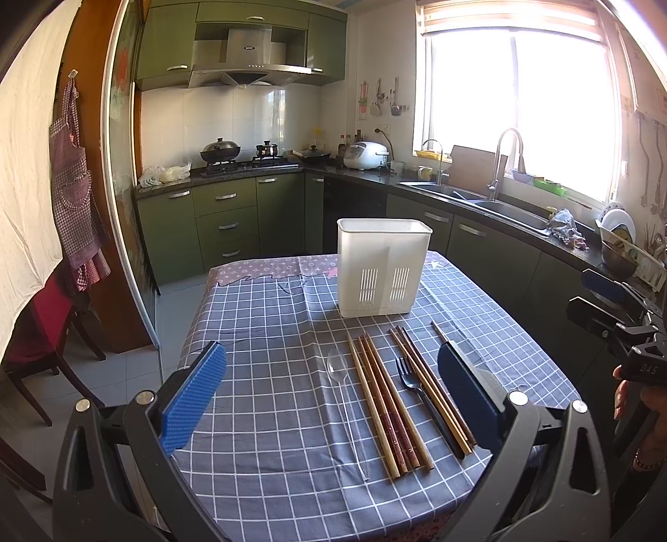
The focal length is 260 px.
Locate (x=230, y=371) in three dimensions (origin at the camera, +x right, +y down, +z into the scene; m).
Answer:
(-0.138, 0.134, 0.315)

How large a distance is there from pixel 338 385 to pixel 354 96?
7.532 feet

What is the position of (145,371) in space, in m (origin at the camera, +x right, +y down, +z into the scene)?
(-0.973, 0.516, 1.012)

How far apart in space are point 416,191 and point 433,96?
994 millimetres

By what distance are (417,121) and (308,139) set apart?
1.142 meters

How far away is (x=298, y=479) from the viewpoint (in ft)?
0.633

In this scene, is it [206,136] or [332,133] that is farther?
[332,133]

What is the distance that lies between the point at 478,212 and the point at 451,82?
3.824 ft

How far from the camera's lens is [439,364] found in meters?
0.103

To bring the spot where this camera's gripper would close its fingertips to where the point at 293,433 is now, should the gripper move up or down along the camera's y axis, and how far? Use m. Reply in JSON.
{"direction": "down", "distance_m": 0.143}

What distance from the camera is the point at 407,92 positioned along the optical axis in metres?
1.455

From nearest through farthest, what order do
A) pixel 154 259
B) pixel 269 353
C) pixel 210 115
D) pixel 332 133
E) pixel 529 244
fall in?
1. pixel 269 353
2. pixel 529 244
3. pixel 154 259
4. pixel 210 115
5. pixel 332 133

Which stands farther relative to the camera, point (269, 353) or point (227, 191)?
point (227, 191)

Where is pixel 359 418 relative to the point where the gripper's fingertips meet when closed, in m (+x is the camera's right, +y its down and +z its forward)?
(0.033, 0.134, 0.133)

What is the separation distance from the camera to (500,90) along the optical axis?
0.988 meters

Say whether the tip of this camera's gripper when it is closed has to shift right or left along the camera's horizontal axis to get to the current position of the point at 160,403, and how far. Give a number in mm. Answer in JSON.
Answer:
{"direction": "left", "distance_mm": 55}

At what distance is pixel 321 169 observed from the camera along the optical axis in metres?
1.703

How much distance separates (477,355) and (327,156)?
2009 mm

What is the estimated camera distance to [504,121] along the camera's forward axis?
106.2 cm

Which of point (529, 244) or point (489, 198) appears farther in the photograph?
point (489, 198)

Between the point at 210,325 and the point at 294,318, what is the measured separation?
147 mm

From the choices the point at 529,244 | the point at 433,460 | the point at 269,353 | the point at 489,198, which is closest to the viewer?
the point at 433,460

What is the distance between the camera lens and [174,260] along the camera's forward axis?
1583mm

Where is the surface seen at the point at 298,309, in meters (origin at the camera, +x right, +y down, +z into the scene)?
(-0.058, 0.064, 0.443)

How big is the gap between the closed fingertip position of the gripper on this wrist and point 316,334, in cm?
26.8

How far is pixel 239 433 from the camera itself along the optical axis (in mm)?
234

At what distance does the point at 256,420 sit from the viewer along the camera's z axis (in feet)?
0.832
